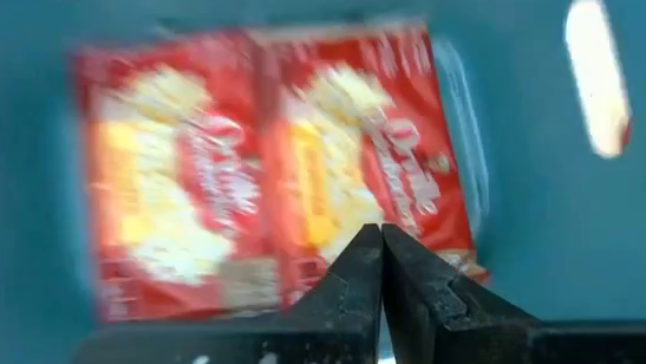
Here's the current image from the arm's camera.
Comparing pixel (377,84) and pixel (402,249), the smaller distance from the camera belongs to pixel (402,249).
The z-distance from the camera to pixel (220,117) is 0.201 meters.
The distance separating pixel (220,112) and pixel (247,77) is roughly 0.023 meters.
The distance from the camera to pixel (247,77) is 0.203 meters.
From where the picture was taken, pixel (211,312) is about 0.195 meters away.
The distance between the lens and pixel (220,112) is 0.201 meters.
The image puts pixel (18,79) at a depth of 0.179 meters.
